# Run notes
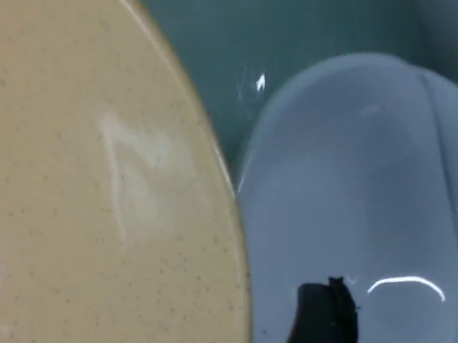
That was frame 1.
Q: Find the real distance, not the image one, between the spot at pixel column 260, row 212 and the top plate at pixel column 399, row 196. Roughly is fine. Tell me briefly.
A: Looks like 6 cm.
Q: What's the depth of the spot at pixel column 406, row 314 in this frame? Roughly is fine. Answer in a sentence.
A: The camera is 25 cm from the spot at pixel column 406, row 314.
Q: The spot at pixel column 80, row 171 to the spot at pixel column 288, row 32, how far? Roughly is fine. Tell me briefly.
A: It comes to 16 cm.
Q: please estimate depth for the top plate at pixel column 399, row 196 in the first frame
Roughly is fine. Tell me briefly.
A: 25 cm or so.
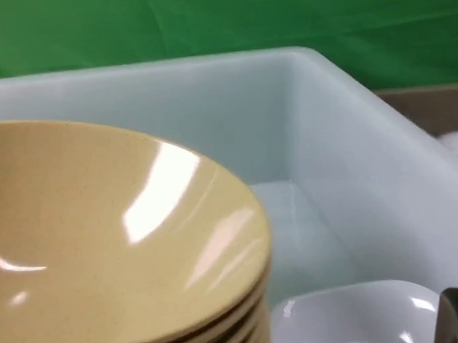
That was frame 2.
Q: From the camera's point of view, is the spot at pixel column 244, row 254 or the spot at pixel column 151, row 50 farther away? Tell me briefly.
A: I think the spot at pixel column 151, row 50.
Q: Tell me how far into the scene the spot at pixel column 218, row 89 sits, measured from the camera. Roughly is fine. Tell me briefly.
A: Around 64 cm.
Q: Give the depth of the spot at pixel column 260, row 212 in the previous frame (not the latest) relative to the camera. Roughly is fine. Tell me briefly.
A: Its depth is about 23 cm.
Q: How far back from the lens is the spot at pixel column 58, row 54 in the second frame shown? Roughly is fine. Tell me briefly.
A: Close to 63 cm.
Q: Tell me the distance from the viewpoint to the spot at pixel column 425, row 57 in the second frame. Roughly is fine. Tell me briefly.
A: The depth is 68 cm.
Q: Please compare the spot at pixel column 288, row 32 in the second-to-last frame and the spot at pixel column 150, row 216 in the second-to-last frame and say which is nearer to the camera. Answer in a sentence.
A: The spot at pixel column 150, row 216 in the second-to-last frame is closer to the camera.
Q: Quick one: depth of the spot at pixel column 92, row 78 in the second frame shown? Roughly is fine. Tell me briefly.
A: Looks like 61 cm.
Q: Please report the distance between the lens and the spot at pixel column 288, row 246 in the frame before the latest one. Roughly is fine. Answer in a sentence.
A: The spot at pixel column 288, row 246 in the frame before the latest one sits about 24 cm away.
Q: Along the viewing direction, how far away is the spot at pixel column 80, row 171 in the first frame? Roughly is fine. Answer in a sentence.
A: The camera is 17 cm from the spot at pixel column 80, row 171 in the first frame.
